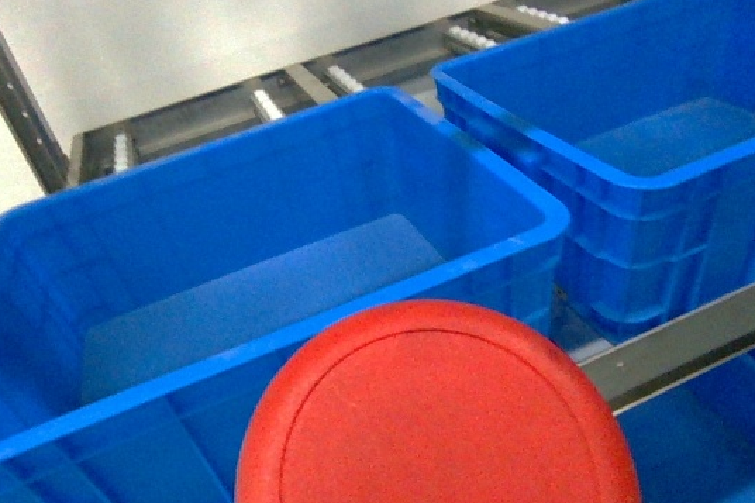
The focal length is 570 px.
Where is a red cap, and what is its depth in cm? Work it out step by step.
Position in the image: (434, 455)
Edges: (242, 452), (627, 452)
Span in pixels = 627 - 242 = 385 px
Physical span ~ 4.7 cm
Distance = focal length * physical span / span in pixels = 570 * 4.7 / 385 = 7.0 cm
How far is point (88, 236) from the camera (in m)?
0.567
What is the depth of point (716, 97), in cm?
75.3
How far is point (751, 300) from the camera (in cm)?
48.4
